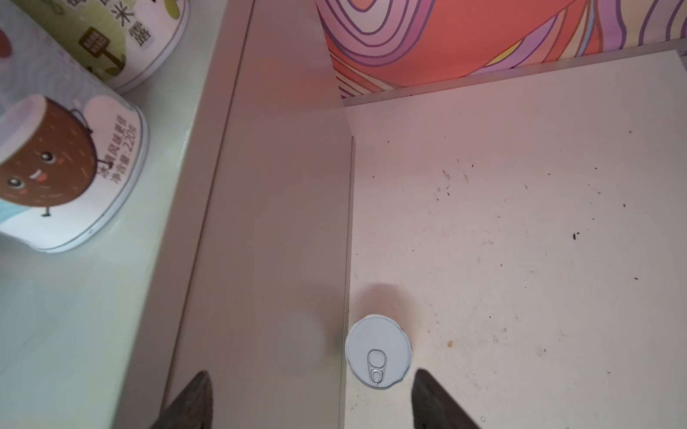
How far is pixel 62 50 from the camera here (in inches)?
3.72

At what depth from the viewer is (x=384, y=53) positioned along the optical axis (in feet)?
1.69

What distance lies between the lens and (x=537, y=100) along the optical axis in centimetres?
48.6

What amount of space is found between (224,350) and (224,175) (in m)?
0.08

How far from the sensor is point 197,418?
7.4 centimetres

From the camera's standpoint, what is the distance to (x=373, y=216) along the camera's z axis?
46.8 centimetres

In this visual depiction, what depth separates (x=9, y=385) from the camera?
0.09 meters

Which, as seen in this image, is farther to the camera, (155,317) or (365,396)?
(365,396)

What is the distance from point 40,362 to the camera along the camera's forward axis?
90 mm

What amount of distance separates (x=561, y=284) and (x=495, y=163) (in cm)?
17.2

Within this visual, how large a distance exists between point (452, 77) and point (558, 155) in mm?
214

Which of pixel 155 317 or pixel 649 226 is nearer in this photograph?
pixel 155 317

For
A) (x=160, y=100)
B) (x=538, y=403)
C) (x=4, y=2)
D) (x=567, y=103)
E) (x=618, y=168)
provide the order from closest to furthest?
(x=4, y=2) → (x=160, y=100) → (x=538, y=403) → (x=618, y=168) → (x=567, y=103)

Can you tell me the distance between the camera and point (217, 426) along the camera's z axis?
12.1 cm

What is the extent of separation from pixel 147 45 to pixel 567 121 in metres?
0.53

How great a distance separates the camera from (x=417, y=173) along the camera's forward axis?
1.578 feet

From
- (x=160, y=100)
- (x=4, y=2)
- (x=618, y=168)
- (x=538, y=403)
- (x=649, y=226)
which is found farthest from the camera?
(x=618, y=168)

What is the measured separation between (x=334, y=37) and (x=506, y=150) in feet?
1.04

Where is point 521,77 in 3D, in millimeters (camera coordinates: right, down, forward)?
(278, -203, 508)

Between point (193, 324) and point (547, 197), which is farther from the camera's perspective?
point (547, 197)

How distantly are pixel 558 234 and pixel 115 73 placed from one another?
48.0 centimetres

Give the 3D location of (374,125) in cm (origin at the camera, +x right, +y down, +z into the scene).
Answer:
(5.1, -14.7, 53.3)

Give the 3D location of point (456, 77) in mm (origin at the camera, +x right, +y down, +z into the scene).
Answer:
(195, -228, 554)
